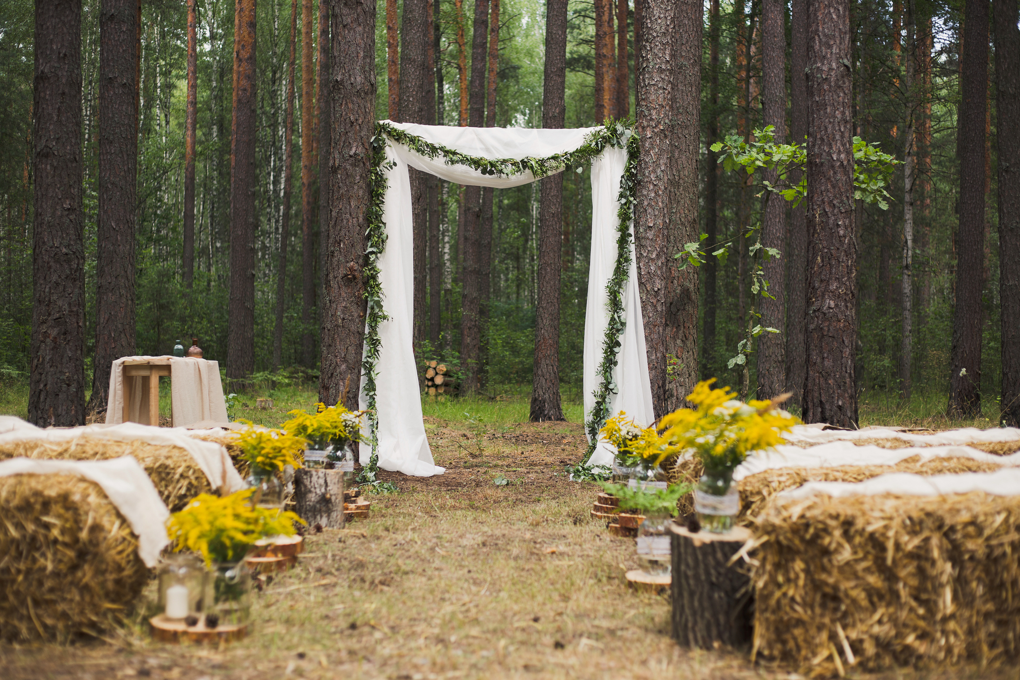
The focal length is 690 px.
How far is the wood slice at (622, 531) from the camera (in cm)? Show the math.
Edge pixels: (608, 528), (637, 534)
Real size ≈ 16.8 cm
Size in the image = √((637 - 608)² + (534 - 528)²) = 30 px
Distance from the camera = focal length · real size / size in the image = 690 · 16.8 / 30 = 386.4 cm
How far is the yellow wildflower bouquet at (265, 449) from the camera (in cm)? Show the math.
Edge pixels: (235, 439), (302, 448)
Real size ≈ 32.6 cm
Size in the image = √((302 - 235)² + (448 - 439)²) = 68 px
Distance from the camera = focal length · real size / size in the image = 690 · 32.6 / 68 = 330.8 cm
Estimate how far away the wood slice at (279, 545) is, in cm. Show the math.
Edge pixels: (248, 550), (302, 549)
Real size ≈ 24.9 cm
Size in the image = √((302 - 248)² + (550 - 549)²) = 54 px
Distance from the camera = focal length · real size / size in the image = 690 · 24.9 / 54 = 318.2 cm
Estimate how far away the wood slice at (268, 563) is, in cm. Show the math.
Edge pixels: (245, 564), (295, 564)
Real size ≈ 22.3 cm
Size in the image = 295 - 245 = 50 px
Distance from the camera = focal length · real size / size in the image = 690 · 22.3 / 50 = 307.7 cm
